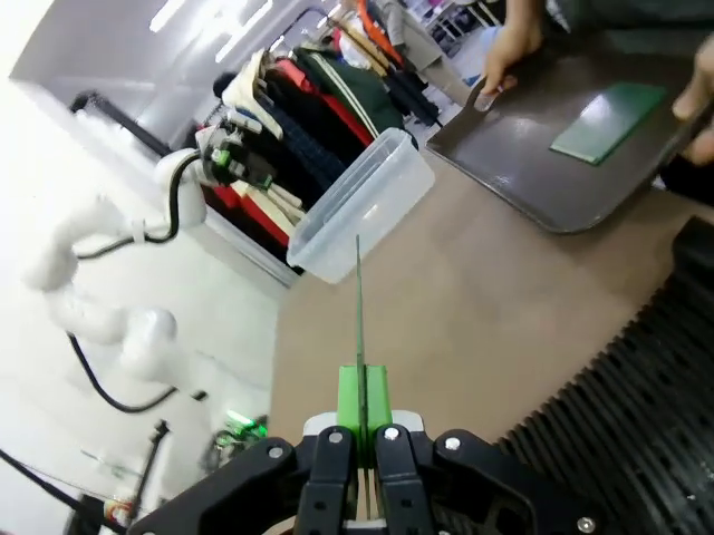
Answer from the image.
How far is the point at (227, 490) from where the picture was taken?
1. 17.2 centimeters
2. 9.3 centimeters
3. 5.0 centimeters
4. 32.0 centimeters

2

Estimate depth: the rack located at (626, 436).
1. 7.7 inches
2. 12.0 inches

1

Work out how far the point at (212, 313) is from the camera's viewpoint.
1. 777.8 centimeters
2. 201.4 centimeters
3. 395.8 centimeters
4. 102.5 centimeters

2

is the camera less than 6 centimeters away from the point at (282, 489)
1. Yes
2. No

2

